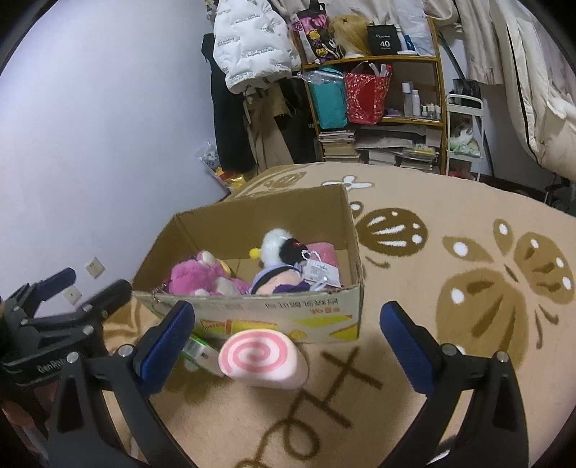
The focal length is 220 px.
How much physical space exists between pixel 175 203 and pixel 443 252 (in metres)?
1.258

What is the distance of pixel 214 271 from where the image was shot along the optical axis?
8.98 inches

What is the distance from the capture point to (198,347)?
0.194 m

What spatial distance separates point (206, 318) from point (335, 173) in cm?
44.6

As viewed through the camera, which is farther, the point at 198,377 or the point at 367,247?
the point at 367,247

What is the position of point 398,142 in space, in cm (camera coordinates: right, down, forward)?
(57.0, -49.4, 96.0)

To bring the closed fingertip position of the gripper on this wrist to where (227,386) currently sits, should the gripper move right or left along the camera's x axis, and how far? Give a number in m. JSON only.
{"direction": "left", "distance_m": 0.069}

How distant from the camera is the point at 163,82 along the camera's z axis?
2.770 ft

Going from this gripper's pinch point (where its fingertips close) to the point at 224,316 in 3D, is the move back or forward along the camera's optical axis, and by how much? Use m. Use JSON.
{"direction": "forward", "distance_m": 0.066}

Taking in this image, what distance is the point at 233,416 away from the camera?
175 mm

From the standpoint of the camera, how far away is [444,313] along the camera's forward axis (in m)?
0.203

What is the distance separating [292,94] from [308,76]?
0.241m

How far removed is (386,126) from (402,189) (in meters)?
0.754

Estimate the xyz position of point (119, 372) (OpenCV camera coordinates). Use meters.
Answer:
(-0.058, 0.046, 0.049)

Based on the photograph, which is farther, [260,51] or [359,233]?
[260,51]

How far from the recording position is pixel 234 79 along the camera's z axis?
27.78 inches

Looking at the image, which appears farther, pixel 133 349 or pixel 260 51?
pixel 260 51

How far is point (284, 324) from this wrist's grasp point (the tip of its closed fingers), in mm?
78

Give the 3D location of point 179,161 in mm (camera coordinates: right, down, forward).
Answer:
(-604, -439, 1091)

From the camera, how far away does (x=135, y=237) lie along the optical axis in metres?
0.991

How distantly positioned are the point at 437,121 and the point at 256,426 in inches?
47.77

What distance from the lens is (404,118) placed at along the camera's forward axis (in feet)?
2.799

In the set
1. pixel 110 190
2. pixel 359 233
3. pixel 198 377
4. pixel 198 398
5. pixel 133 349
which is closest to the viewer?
pixel 133 349

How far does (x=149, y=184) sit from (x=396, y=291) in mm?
1194

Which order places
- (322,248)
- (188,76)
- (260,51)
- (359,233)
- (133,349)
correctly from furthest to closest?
(188,76)
(260,51)
(359,233)
(322,248)
(133,349)

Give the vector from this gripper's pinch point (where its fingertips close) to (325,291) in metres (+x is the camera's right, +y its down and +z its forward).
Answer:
(0.026, 0.000, 0.023)

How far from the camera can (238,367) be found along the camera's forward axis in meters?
0.176
